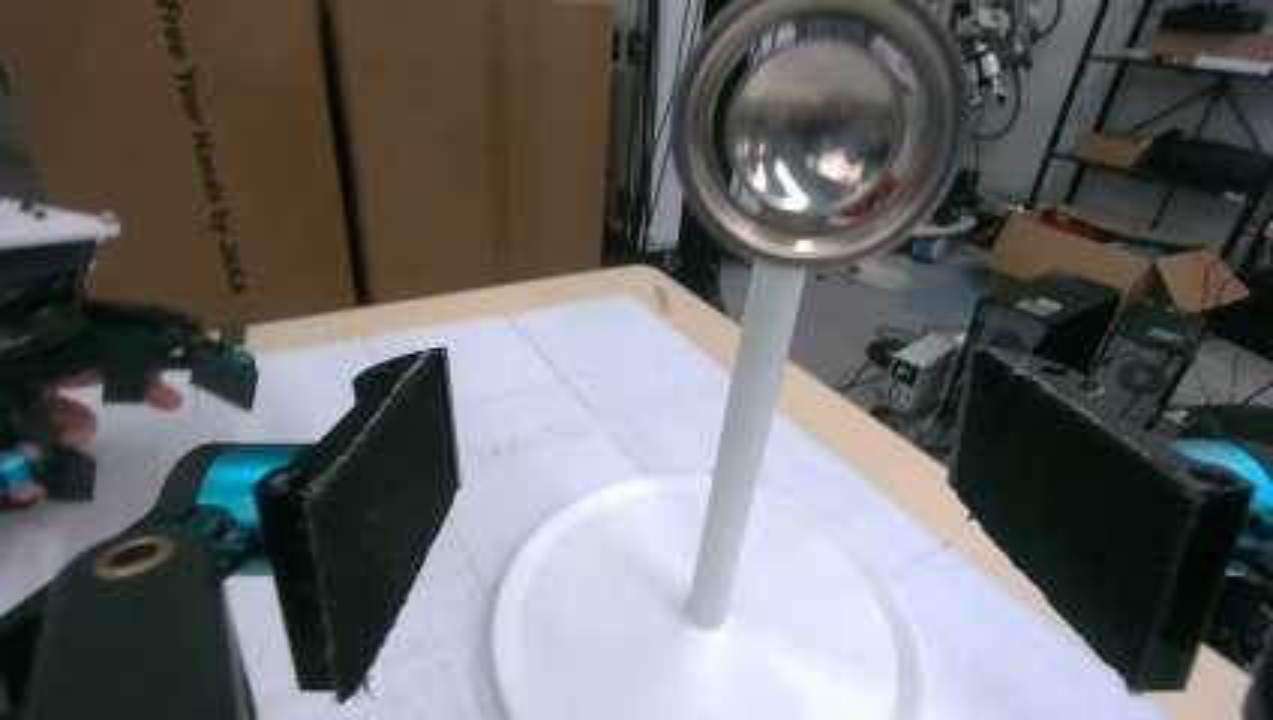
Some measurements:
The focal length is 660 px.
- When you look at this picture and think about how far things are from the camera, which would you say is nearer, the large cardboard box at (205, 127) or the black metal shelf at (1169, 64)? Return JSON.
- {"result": "large cardboard box"}
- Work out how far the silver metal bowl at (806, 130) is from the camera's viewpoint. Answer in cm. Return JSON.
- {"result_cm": 19.1}
